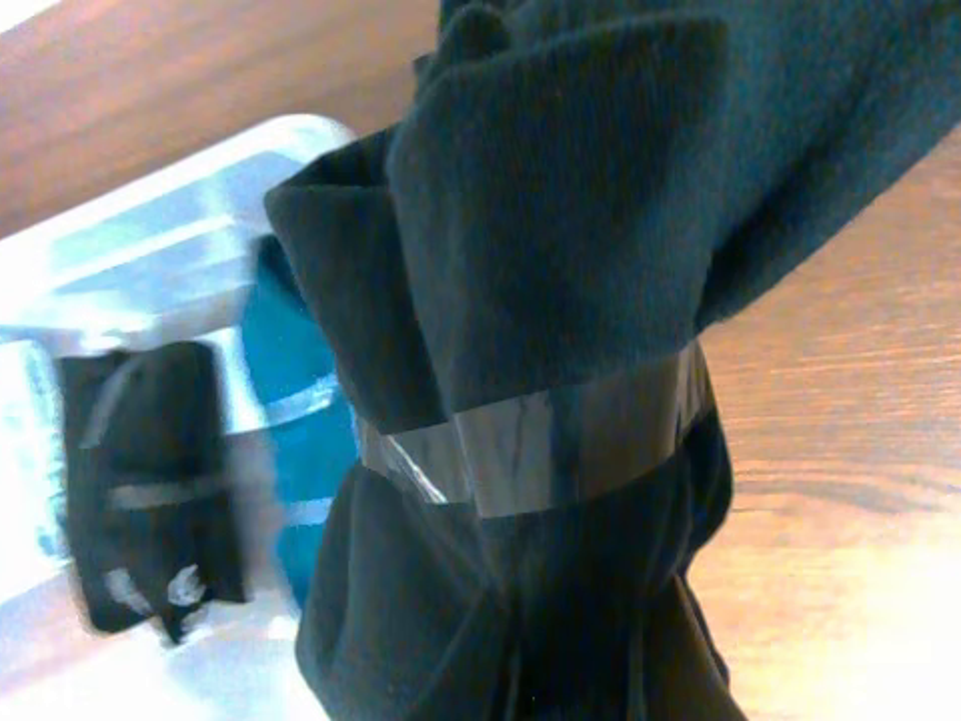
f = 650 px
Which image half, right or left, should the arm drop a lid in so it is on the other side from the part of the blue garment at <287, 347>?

Right.

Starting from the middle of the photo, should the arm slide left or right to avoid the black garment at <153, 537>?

Right.

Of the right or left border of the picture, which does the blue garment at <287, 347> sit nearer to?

Left.

